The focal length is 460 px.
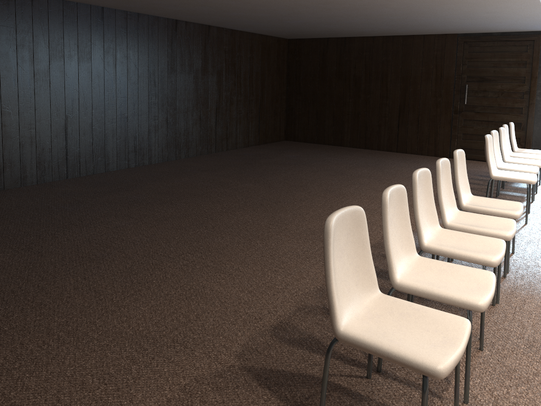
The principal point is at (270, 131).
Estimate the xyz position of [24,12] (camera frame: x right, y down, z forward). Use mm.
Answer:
(-3103, -1494, 5842)

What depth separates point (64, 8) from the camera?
20.6 feet

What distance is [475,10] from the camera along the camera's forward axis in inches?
244

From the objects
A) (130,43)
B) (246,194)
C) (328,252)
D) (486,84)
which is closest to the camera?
(328,252)

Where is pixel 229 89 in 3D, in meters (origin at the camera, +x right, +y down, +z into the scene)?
(-0.84, -0.86, 9.38)

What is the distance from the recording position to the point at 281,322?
2.80 meters

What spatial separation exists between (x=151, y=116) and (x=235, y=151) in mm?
2172

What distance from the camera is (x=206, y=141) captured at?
894 cm

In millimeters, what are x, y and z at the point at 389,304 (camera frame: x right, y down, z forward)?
(532, 774, 2076)

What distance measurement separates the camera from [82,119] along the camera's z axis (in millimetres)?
6655

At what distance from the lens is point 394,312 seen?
6.63 feet

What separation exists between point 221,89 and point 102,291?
635 centimetres

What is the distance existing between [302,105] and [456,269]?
8.67m

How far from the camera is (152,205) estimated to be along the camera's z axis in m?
5.29

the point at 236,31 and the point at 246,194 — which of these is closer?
the point at 246,194

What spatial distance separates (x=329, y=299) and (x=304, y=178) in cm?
510

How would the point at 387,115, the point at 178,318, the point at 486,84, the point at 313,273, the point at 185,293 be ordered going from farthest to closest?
1. the point at 387,115
2. the point at 486,84
3. the point at 313,273
4. the point at 185,293
5. the point at 178,318

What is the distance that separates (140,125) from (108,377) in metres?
5.62

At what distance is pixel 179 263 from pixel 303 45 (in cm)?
801

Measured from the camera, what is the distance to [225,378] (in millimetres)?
2255

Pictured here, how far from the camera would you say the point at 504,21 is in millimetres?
7184

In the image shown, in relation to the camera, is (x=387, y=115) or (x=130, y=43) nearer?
(x=130, y=43)

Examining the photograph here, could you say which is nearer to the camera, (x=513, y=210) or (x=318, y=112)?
(x=513, y=210)
